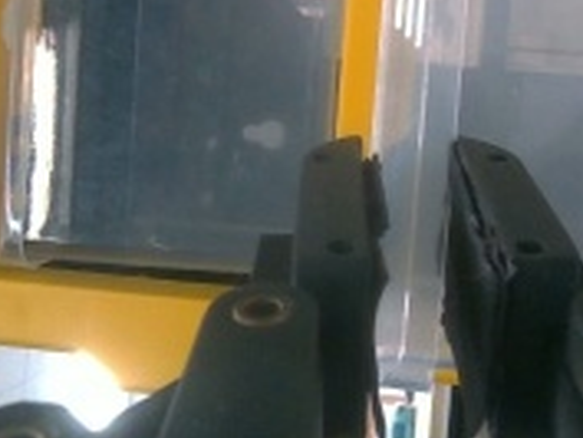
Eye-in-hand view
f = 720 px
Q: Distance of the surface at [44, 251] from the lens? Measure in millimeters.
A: 185 mm.
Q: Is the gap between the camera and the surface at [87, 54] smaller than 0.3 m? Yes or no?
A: Yes.
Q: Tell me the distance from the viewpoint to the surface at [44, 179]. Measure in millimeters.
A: 187 mm.
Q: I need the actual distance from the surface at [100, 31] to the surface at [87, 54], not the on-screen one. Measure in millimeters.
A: 7 mm.
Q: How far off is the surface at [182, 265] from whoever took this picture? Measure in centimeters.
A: 18.5 cm.
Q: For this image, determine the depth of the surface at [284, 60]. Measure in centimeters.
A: 18.5 cm.
